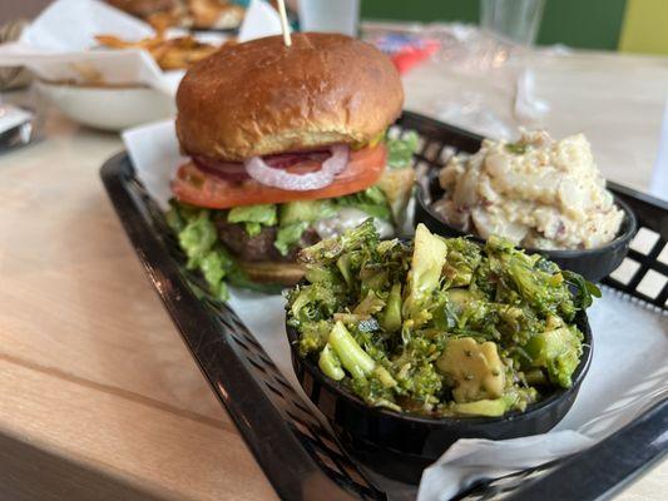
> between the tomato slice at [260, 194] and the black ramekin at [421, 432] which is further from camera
The tomato slice
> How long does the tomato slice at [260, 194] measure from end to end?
~9 centimetres
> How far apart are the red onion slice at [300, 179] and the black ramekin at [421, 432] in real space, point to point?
~15 centimetres
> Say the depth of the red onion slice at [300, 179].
~41 centimetres
